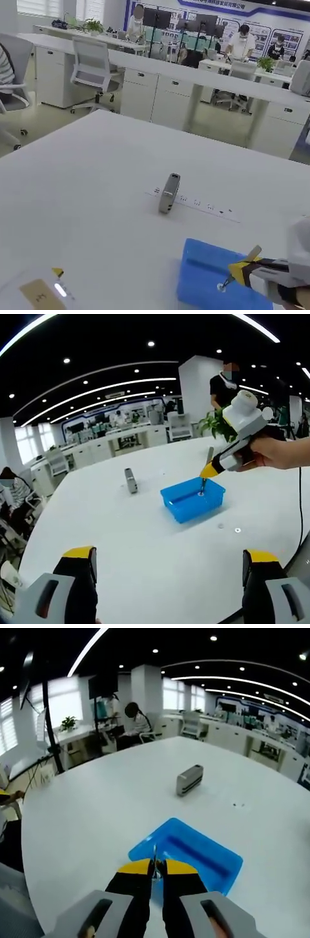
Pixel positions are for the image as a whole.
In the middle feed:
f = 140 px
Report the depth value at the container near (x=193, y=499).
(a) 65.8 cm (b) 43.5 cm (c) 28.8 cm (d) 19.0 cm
b
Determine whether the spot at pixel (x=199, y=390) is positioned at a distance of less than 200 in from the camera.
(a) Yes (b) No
a
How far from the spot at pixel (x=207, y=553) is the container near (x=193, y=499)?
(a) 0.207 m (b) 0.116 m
a
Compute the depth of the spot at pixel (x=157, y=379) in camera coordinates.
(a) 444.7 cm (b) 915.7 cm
a
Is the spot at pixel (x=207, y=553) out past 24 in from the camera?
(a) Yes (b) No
b
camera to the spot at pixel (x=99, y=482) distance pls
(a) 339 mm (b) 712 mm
b
